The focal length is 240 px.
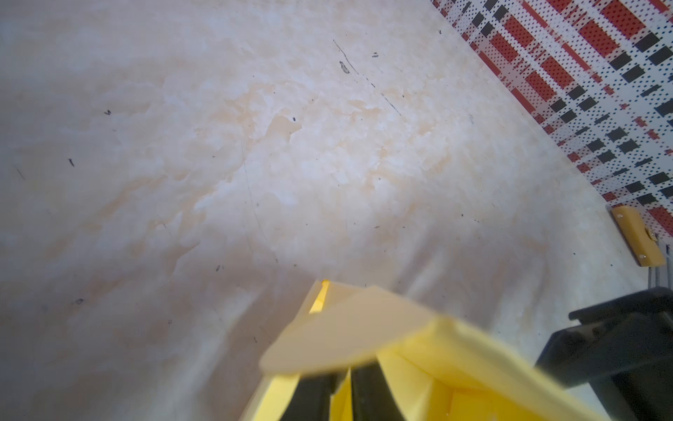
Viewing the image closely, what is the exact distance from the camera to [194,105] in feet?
0.739

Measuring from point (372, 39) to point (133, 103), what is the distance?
1.120ft

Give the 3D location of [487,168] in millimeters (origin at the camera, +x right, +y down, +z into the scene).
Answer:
(225, -56, 366)

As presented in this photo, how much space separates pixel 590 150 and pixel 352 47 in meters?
0.557

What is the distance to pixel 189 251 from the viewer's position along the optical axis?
0.583 feet

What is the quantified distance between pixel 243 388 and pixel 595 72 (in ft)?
2.393

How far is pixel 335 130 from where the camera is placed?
0.279 metres

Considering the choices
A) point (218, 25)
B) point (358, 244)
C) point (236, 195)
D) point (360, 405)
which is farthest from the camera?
point (218, 25)

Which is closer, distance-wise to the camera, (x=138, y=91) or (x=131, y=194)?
(x=131, y=194)

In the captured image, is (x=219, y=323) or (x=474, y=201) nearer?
(x=219, y=323)

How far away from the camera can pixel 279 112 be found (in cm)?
26.0

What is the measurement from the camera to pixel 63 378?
0.433ft

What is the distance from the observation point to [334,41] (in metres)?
0.348

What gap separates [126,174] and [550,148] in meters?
0.657

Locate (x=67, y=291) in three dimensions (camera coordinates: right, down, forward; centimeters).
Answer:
(-16.9, 4.8, 14.6)

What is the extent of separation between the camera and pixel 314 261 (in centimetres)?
21.0

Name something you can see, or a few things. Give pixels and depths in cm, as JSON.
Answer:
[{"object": "yellow sheet", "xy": [364, 328], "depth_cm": 7.9}]

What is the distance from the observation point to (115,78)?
0.208 meters
